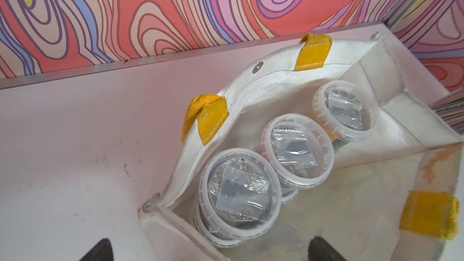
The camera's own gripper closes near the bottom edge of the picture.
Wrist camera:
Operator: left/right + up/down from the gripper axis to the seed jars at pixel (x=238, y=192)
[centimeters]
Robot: right 2.6, then down 4.6
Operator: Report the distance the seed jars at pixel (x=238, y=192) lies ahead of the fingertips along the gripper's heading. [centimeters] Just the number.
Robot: 8.4
